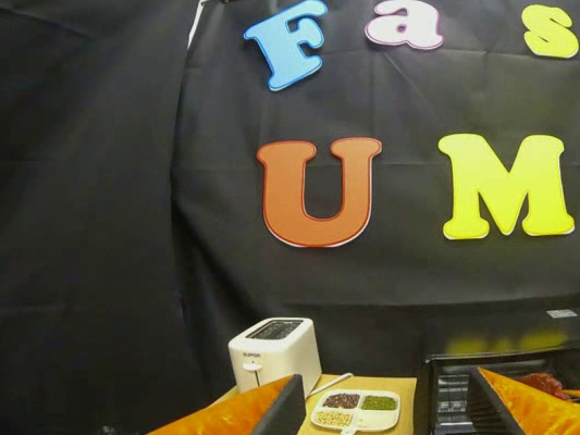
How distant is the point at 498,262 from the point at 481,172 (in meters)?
0.247

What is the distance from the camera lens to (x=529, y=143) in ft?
2.236

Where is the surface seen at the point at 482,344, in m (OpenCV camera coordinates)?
(0.243, 0.193, 0.376)

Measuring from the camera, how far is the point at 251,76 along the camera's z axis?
0.930 meters

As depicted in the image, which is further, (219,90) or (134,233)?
(219,90)

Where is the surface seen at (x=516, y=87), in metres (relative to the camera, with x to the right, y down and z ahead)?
(0.568, -0.407, 0.715)

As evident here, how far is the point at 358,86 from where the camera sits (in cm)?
84.7

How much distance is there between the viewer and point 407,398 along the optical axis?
0.544 m

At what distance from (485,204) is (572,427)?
75.1cm

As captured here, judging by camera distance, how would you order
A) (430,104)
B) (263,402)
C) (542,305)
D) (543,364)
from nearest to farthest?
(263,402)
(543,364)
(542,305)
(430,104)

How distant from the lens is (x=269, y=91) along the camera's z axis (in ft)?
2.997

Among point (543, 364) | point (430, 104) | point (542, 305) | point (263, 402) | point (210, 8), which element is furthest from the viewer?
point (210, 8)

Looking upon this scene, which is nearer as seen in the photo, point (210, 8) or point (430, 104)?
point (430, 104)

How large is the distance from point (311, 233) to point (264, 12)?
813 mm

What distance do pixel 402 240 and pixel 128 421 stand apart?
2.738 ft

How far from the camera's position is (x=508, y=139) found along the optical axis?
71.8 centimetres

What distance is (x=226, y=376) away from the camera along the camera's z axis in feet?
2.808

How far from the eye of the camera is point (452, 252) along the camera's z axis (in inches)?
27.67

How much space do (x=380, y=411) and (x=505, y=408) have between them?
20.24 inches

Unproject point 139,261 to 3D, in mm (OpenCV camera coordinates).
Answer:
(-360, 110, 760)

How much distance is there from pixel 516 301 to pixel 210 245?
2.452ft

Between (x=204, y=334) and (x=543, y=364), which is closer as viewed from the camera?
(x=543, y=364)

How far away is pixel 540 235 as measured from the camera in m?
0.643
